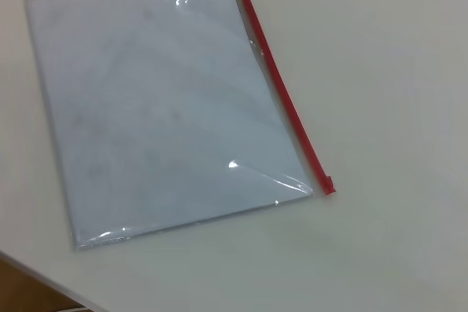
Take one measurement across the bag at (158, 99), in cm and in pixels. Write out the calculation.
Physical size ≈ 23.2 cm
Edges: (51, 123), (278, 73)
Apparent size = √((278 − 51)² + (123 − 73)²) = 232 px
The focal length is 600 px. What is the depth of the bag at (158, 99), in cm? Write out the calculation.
Depth = focal length × physical size / apparent size = 600 × 23.2 / 232 = 60.0 cm
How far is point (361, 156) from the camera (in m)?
0.582
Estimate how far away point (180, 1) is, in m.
0.667
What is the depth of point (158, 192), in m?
0.538
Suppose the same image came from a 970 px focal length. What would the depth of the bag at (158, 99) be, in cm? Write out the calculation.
Depth = focal length × physical size / apparent size = 970 × 23.2 / 232 = 97.0 cm
